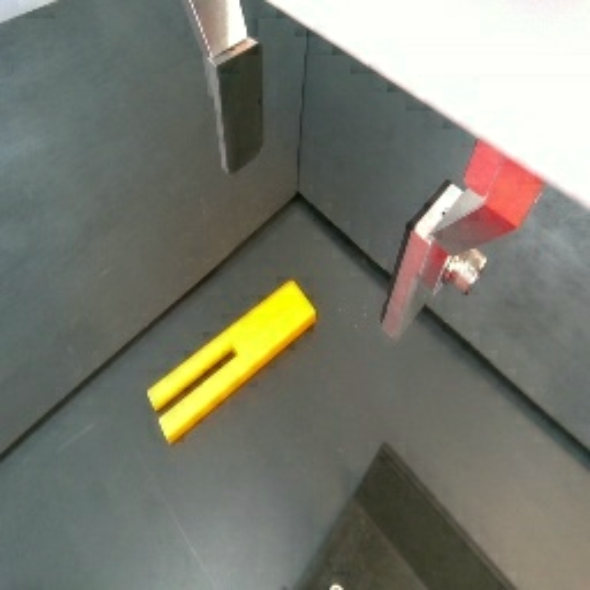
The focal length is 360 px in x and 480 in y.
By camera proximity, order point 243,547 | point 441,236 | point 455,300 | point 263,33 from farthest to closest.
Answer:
point 263,33 → point 455,300 → point 243,547 → point 441,236

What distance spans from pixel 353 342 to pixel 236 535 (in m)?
0.157

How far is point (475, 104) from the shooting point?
0.214 ft

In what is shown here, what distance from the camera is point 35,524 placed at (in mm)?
264

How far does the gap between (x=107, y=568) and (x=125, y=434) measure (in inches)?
2.88

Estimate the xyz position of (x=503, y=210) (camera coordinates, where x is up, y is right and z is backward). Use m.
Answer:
(0.017, 0.055, -0.092)

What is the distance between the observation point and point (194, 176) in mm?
349

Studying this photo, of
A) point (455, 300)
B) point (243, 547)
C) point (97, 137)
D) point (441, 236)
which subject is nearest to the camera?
point (441, 236)

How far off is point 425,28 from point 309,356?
0.271m

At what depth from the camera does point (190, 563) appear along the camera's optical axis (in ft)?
0.826

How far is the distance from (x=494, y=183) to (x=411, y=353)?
251mm

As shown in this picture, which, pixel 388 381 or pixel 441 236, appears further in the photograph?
pixel 388 381

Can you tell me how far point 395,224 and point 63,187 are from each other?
29.7 cm

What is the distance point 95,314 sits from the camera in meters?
0.311

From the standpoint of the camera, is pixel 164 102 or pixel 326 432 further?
pixel 164 102

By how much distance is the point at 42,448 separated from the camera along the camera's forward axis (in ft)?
0.948

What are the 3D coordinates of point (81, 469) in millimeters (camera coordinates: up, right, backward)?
(-101, -163, -282)

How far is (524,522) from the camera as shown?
263 mm

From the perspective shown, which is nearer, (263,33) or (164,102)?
(164,102)

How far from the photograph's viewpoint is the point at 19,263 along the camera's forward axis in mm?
281

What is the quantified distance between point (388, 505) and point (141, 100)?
12.67 inches

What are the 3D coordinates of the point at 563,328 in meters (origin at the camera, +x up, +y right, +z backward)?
(-0.019, 0.220, -0.286)

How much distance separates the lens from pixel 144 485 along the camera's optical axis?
27.6 centimetres
